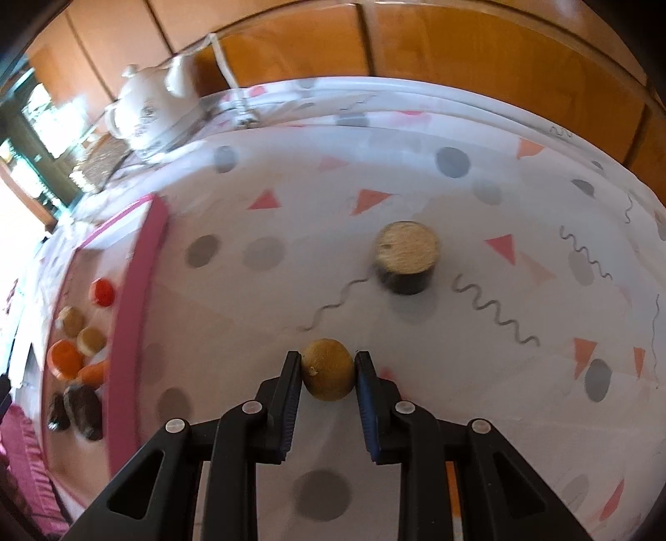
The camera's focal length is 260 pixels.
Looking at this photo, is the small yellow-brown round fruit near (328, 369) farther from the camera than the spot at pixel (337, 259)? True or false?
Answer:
False
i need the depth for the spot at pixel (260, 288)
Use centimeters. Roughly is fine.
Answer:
Roughly 16 cm
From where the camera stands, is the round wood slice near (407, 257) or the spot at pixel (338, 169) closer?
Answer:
The round wood slice near (407, 257)
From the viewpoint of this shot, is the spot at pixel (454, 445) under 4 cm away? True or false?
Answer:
False
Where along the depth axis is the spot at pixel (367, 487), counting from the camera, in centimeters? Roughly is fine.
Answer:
Roughly 10 cm
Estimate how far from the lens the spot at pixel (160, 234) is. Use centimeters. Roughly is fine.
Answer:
Roughly 21 cm
